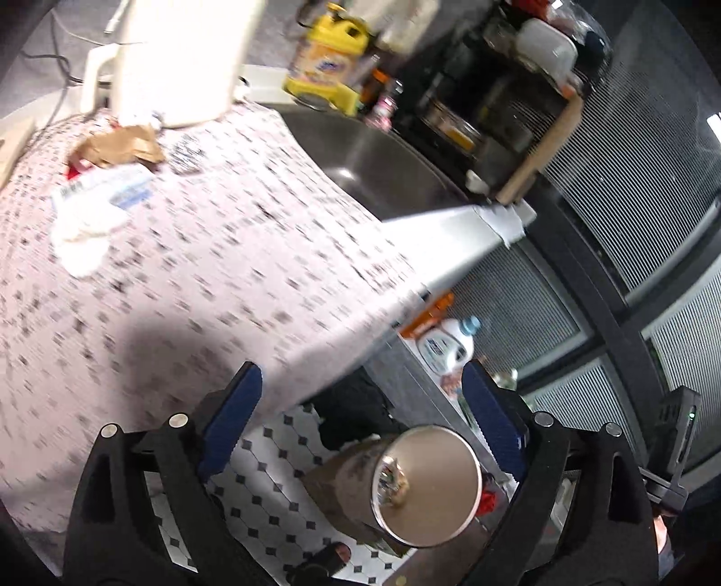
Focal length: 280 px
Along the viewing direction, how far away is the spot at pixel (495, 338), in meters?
0.838 m.
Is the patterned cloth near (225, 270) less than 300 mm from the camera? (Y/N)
Y.
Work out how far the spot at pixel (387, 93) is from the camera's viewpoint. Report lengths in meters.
0.450 m.
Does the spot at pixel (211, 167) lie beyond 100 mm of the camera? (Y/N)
Y.
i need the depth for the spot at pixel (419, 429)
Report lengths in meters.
0.437 m.
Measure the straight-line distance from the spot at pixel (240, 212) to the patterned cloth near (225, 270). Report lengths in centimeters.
7.3 cm.
